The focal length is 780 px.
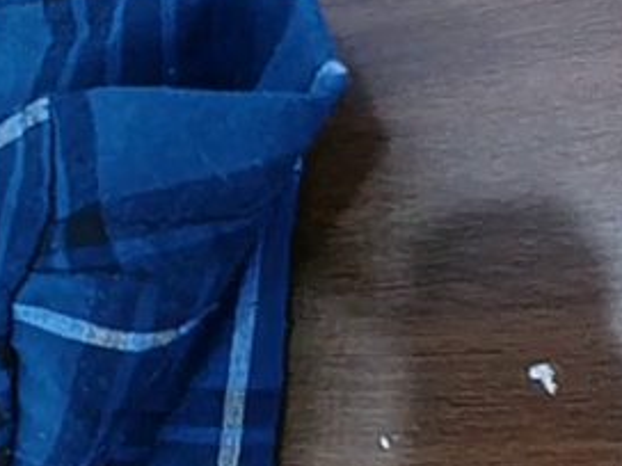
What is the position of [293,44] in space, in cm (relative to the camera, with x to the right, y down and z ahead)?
(-0.3, -3.0, 12.3)

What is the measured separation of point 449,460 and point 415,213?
0.047m

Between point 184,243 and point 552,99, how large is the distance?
77 mm

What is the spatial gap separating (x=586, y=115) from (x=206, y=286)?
0.079 m

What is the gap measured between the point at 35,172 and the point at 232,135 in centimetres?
3.3

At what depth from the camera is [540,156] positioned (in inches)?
5.70

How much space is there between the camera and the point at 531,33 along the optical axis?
0.488 ft

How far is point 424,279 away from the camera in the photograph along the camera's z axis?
0.484 feet

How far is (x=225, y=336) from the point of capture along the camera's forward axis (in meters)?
0.142

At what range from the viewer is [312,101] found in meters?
0.118

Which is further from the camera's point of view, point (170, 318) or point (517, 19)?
point (517, 19)

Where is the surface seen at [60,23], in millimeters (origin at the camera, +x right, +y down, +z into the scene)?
(-47, -40, 139)

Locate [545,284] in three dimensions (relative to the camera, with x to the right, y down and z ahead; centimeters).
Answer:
(4.4, 1.0, 14.1)

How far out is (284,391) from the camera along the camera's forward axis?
14.7 centimetres

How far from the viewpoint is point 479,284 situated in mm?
144

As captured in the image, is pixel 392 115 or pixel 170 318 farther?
pixel 392 115

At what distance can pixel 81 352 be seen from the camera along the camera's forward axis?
0.371 ft

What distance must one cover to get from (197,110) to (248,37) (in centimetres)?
2.5

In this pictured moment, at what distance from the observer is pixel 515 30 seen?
150mm

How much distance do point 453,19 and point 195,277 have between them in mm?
76
